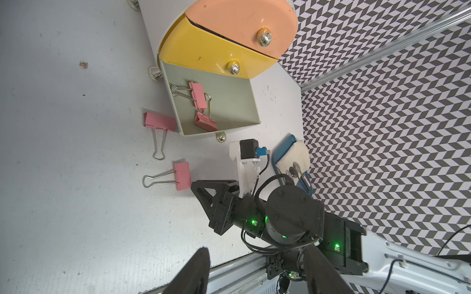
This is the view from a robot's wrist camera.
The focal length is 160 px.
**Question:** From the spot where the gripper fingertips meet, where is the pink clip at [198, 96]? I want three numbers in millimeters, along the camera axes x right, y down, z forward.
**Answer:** (-110, -177, 270)

